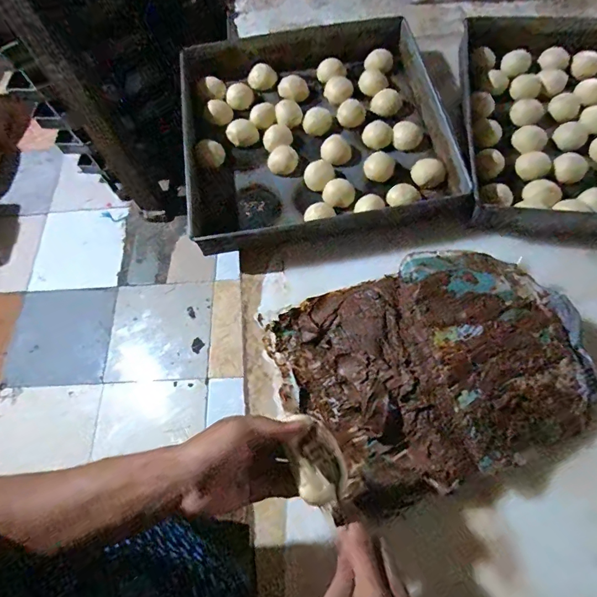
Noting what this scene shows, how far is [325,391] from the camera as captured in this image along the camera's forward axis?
0.534 meters

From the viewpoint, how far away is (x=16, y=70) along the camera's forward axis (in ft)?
5.129

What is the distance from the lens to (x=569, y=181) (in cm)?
64.0

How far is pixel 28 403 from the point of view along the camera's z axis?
1.597 meters

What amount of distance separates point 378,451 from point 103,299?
165.5cm

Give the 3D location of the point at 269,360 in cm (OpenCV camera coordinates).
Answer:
(-4.0, 8.6, 55.5)

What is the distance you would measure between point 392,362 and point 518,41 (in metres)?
0.673

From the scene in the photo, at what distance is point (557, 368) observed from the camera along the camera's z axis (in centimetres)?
47.2

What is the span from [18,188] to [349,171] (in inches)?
87.98

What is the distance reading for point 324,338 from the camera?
0.543m

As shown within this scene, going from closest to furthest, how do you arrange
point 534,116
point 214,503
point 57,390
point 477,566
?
point 214,503 < point 477,566 < point 534,116 < point 57,390

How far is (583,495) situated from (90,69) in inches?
79.95

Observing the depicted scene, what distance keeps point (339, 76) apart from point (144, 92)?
4.593ft

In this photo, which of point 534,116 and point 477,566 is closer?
point 477,566

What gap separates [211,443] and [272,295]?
29.1 cm

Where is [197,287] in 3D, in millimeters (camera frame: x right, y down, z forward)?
(-445, -50, 1761)

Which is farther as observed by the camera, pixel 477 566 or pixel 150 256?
pixel 150 256

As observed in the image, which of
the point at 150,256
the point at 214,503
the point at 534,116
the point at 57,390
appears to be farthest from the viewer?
the point at 150,256

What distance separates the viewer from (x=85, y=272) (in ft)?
6.230

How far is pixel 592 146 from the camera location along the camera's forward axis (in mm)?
662

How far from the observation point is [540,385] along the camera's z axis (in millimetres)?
465

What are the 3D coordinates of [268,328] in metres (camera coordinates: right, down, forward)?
(-0.041, 0.042, 0.562)

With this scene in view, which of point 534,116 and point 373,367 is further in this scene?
point 534,116
